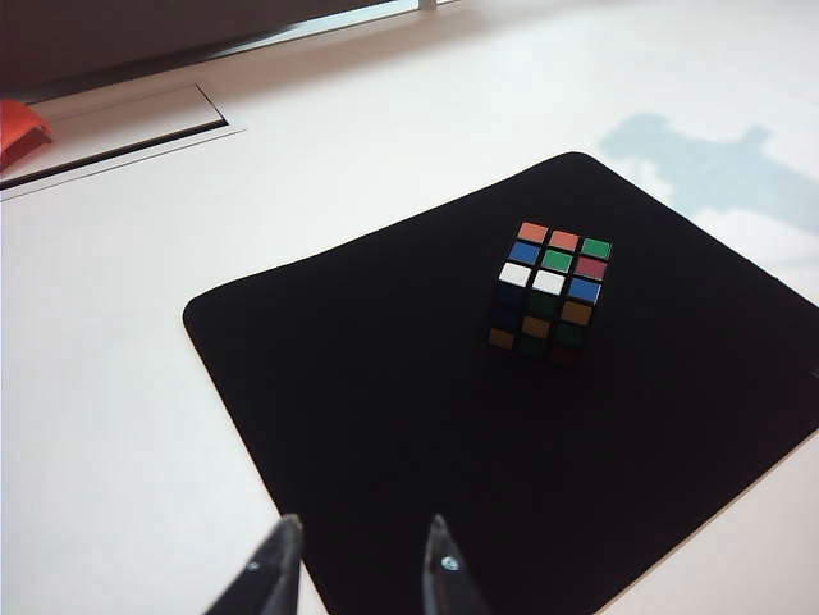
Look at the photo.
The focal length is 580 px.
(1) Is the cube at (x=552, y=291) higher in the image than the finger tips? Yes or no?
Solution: Yes.
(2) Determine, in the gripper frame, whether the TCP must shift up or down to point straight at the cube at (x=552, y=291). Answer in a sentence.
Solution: For pointing at the cube at (x=552, y=291), the required vertical shift in the gripper's own frame is down.
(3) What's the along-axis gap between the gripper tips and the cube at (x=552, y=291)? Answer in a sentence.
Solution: The axial distance from the jaws to the cube at (x=552, y=291) is 229 mm.
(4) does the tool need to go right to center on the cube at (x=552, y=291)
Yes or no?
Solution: Yes
